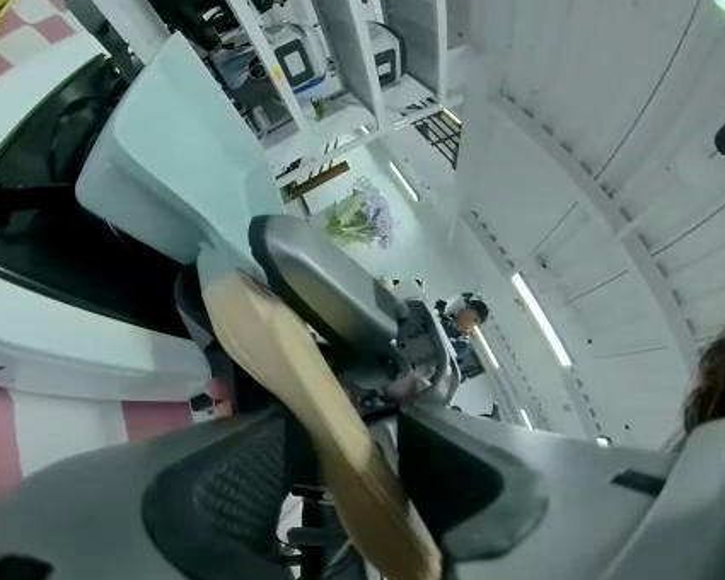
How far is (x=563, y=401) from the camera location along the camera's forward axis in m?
3.376

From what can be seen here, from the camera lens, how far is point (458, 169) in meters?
2.968

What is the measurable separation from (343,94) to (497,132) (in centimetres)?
180.2

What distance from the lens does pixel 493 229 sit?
11.597 ft

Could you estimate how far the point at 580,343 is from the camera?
262.8 centimetres

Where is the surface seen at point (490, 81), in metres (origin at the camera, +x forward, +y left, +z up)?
(1.819, -1.187, 1.877)

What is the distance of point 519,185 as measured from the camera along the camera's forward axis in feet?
8.276

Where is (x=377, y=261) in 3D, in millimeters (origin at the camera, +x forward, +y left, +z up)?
(4912, -297, 541)

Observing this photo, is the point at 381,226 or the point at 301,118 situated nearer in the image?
the point at 381,226

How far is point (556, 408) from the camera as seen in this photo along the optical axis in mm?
3661

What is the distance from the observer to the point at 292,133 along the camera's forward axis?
1.664m

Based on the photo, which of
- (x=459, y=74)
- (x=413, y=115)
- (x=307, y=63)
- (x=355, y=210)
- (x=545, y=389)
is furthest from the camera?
(x=545, y=389)

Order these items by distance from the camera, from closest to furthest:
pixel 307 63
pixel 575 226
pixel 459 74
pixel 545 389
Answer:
1. pixel 307 63
2. pixel 459 74
3. pixel 575 226
4. pixel 545 389

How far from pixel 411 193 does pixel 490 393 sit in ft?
14.614

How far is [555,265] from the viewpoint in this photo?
8.450ft

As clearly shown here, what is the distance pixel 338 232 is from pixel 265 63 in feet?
3.044

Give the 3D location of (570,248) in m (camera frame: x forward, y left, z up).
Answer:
(2.226, -2.119, 0.410)

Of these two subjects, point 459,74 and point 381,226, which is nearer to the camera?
point 381,226

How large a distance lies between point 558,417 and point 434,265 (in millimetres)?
3566

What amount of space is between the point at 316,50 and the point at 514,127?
183.5cm

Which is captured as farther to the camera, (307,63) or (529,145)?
(529,145)

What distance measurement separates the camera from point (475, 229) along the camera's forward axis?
376.3 centimetres

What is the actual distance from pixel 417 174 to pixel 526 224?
2.520 meters
